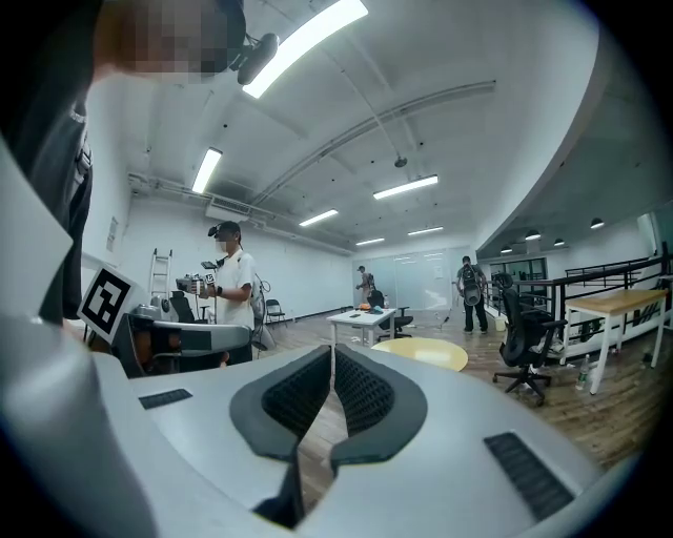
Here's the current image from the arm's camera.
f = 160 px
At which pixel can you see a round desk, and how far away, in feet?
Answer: (427, 353), 2.7 feet
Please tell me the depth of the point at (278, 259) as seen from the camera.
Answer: roughly 16.1 feet
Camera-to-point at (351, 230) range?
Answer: roughly 23.6 feet
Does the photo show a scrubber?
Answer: no
